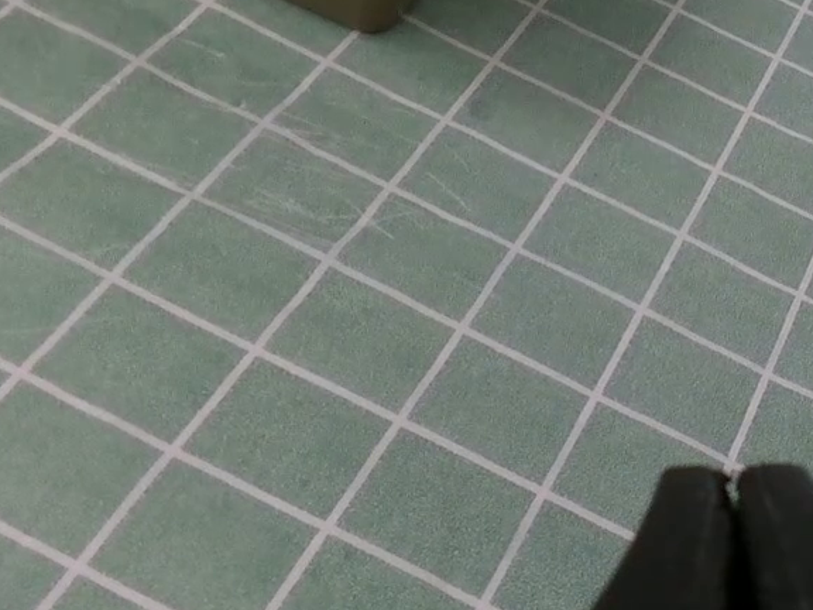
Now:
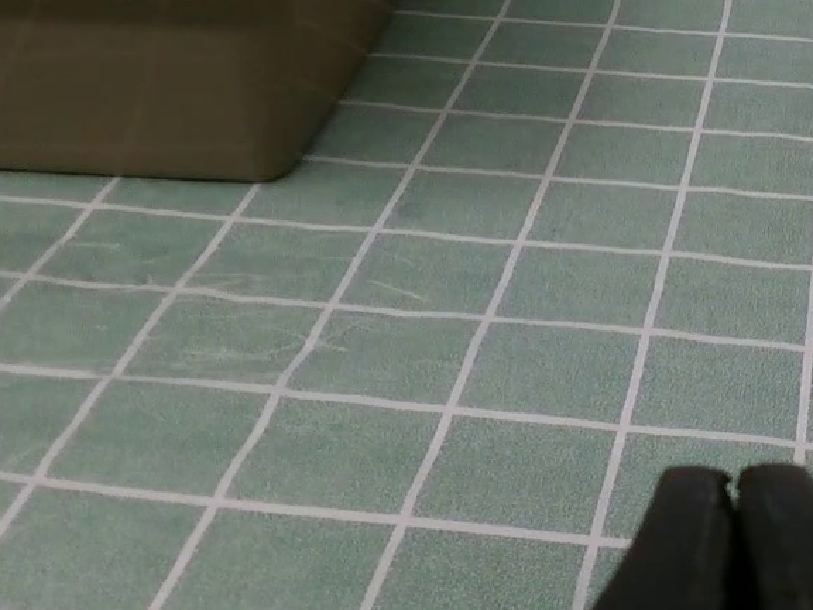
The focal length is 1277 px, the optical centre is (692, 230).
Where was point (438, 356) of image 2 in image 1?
[466, 272]
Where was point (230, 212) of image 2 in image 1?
[326, 54]
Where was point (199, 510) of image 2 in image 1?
[241, 353]
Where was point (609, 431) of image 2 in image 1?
[583, 395]
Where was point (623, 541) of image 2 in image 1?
[564, 501]
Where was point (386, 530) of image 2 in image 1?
[384, 424]
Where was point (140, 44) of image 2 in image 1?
out of view
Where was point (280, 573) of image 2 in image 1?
[291, 435]
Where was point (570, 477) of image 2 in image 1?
[540, 428]
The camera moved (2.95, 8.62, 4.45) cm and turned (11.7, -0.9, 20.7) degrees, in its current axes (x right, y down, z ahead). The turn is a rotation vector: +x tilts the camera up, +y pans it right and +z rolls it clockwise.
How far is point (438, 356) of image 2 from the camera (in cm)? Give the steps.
In image 1: (466, 272)
Lens distortion: small
Without the rotation = (466, 272) rotated by (-11.7, 0.9, -20.7) degrees = (557, 610)
Disparity in y = 610 - 356 = 254 px
Pixels from centre = 610 - 230 = 380 px
Depth = (focal length × move down - pixels from centre × move ahead) / disparity = (1277 × 8.62 - 380 × 4.45) / 254 = (11007.74 - 1691) / 254 = 9316.74 / 254 = 36.7 cm
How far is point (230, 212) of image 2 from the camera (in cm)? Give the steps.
In image 1: (326, 54)
Lens distortion: small
Without the rotation = (326, 54) rotated by (-11.7, 0.9, -20.7) degrees = (354, 448)
Disparity in y = 448 - 212 = 236 px
Pixels from centre = 448 - 230 = 218 px
Depth = (focal length × move down - pixels from centre × move ahead) / disparity = (1277 × 8.62 - 218 × 4.45) / 236 = (11007.74 - 970.1) / 236 = 10037.64 / 236 = 42.5 cm
